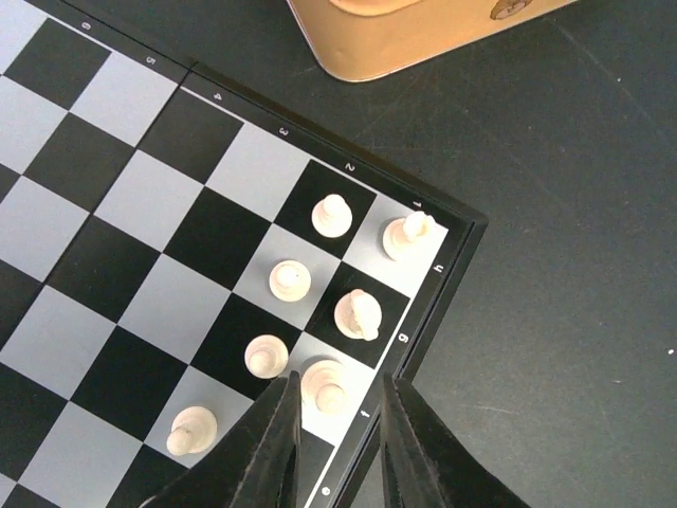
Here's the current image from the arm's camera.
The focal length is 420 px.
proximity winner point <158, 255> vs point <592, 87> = Point <158, 255>.
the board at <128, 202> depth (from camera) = 16 cm.
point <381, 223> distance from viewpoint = 17 cm.
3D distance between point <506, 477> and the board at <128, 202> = 19 cm.
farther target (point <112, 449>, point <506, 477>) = Point <506, 477>.
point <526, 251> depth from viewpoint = 19 cm.
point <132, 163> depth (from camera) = 17 cm.
